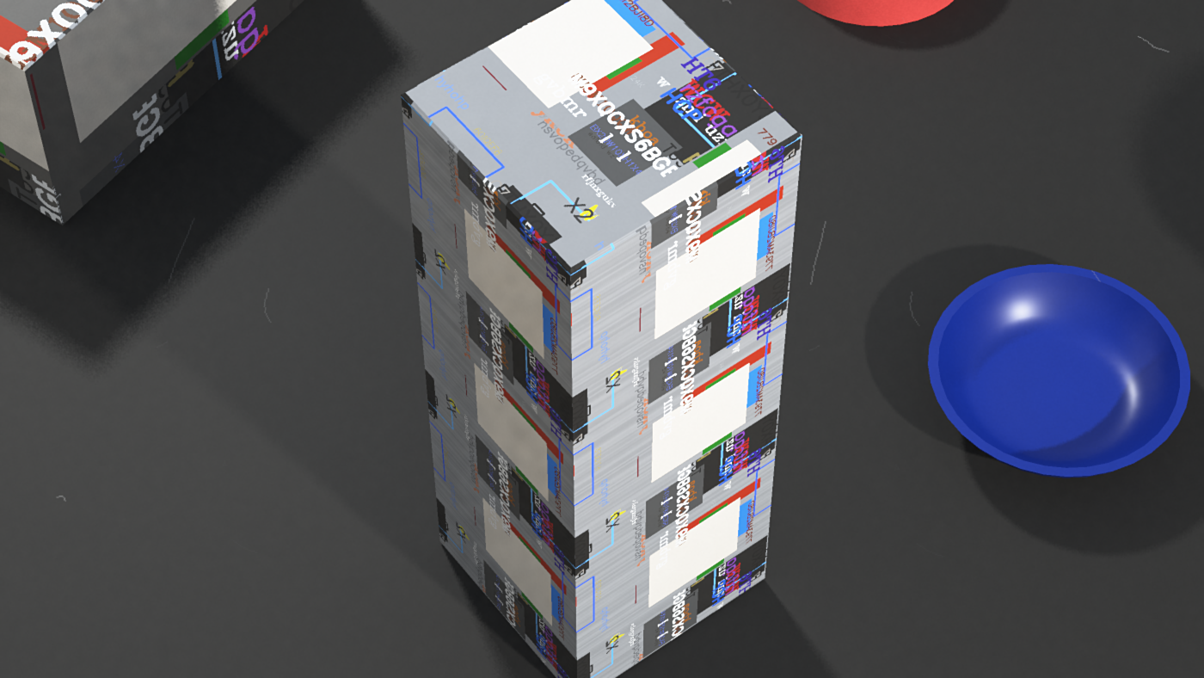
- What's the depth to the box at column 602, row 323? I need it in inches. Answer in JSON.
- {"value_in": 26.0}
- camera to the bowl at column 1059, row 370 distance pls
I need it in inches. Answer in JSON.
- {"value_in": 33.7}
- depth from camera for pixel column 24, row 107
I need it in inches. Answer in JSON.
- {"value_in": 33.6}
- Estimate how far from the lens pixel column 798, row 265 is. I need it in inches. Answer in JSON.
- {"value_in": 34.8}
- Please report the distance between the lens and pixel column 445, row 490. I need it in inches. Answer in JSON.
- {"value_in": 31.3}
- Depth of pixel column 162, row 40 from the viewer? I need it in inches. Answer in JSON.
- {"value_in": 35.0}
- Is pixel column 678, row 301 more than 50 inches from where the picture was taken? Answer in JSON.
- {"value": false}
